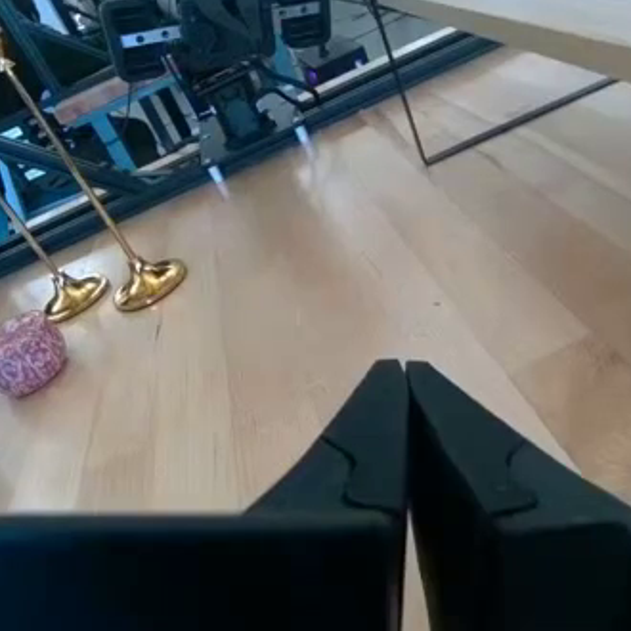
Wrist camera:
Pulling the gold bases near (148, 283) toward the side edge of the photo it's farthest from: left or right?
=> right
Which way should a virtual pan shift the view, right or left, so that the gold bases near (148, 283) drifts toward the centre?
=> left
